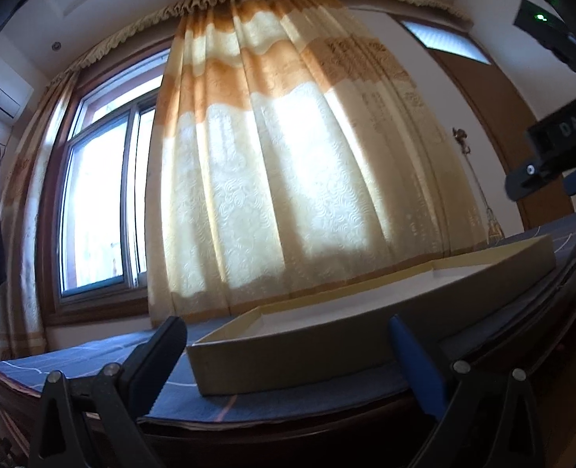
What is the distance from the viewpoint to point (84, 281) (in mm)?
789

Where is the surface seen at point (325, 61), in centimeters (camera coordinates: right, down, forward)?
(15.2, -69.9, 77.7)

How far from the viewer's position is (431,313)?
0.108 meters

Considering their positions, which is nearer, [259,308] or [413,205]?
[259,308]

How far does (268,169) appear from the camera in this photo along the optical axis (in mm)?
688

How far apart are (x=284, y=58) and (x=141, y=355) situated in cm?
103.7

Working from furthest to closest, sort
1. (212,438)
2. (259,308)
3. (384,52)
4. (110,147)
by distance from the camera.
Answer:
(110,147) → (384,52) → (259,308) → (212,438)

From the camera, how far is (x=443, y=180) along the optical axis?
676mm

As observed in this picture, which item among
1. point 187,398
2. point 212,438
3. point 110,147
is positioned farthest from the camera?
point 110,147

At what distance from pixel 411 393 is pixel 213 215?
668mm

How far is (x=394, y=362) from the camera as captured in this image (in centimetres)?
10.6

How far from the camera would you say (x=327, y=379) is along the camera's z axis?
10.7cm

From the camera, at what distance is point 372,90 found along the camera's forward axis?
2.424ft

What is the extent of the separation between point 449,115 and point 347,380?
116.8cm

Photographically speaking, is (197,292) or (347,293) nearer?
(347,293)

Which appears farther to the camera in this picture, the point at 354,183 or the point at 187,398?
the point at 354,183

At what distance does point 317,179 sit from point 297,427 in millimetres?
668

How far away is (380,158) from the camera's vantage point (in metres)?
0.687

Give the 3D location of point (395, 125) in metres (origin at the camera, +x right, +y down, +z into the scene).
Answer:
(0.372, -0.384, 0.719)

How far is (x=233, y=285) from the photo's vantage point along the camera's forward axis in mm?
647

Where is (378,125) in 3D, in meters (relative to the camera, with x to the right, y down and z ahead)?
(0.303, -0.366, 0.708)

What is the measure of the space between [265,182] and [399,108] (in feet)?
1.819

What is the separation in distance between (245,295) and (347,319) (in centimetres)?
57.1
